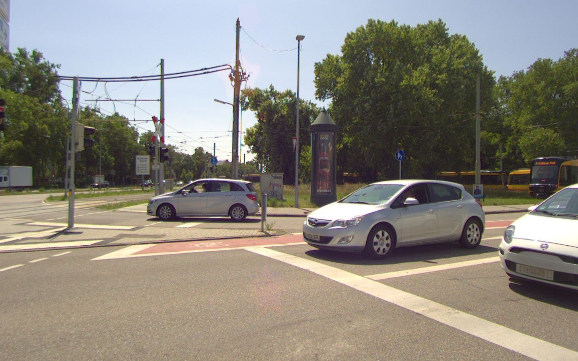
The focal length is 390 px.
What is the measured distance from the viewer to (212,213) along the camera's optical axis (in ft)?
47.8

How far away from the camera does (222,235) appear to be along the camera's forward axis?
33.7 feet

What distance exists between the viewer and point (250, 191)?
14614 mm

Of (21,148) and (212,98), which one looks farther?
(21,148)

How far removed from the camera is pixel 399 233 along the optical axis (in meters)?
7.72

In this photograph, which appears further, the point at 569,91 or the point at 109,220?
the point at 569,91

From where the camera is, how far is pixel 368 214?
24.1 feet

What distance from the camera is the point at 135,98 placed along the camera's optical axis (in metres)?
29.1

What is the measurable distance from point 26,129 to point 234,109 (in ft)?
188

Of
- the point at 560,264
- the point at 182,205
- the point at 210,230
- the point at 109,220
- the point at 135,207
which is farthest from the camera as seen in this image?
the point at 135,207

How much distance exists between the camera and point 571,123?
7164cm

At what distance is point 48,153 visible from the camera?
65419 mm

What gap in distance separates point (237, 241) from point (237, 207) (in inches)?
224

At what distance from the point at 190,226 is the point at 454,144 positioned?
4326 cm

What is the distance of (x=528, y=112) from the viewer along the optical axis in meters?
71.2

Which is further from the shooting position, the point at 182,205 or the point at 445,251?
the point at 182,205

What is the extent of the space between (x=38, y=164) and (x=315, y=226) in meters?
73.6

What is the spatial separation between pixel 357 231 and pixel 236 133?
17585 mm

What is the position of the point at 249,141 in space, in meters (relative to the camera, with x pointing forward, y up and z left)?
(53.43, 5.17, 5.52)

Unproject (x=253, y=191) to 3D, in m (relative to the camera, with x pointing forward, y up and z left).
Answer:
(14.59, -0.40, 1.35)

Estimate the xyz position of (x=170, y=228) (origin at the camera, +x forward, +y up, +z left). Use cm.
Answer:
(1129, -134, 348)

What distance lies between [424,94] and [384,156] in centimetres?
1104

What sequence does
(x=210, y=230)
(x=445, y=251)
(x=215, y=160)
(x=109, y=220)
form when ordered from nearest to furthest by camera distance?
(x=445, y=251)
(x=210, y=230)
(x=109, y=220)
(x=215, y=160)
